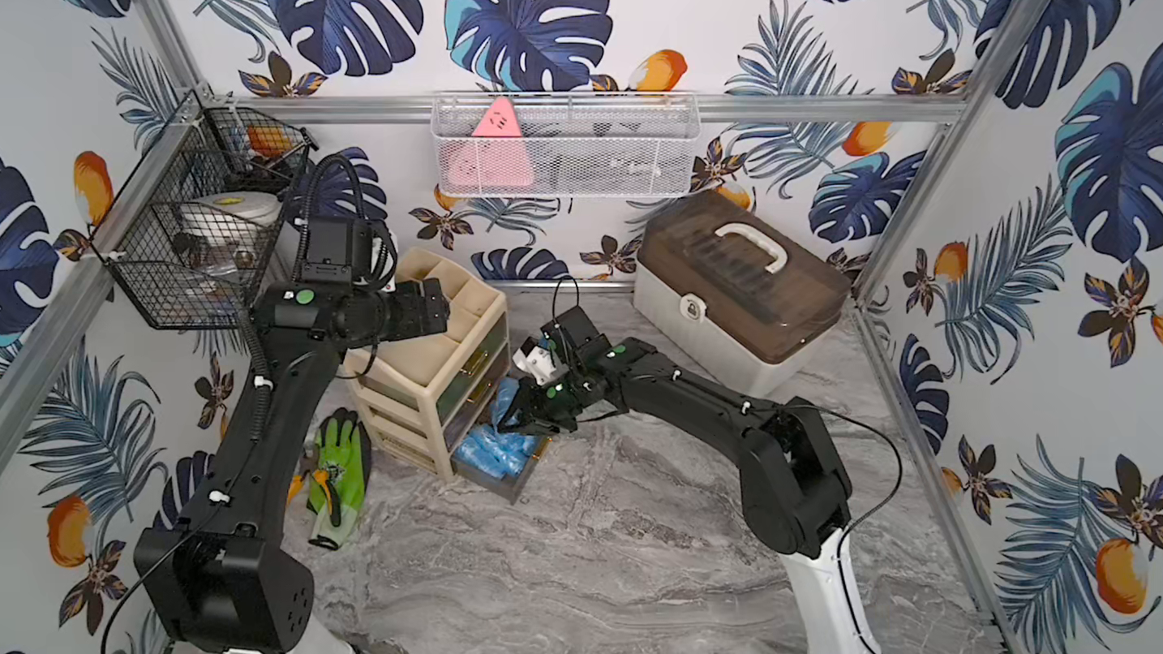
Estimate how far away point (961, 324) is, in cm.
98.5
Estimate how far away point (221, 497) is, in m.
0.443
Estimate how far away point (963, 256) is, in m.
0.979
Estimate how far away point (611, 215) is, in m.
1.163
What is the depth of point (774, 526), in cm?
57.3
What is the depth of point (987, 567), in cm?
93.0
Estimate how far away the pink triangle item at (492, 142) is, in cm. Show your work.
Real span ≈ 12.9 cm
Opposite edges: (492, 97), (492, 186)
Apparent span = 186 - 97 = 89 px
Focal length ≈ 610 px
Distance = focal length × real span / apparent span = 610 × 12.9 / 89 = 88.4 cm
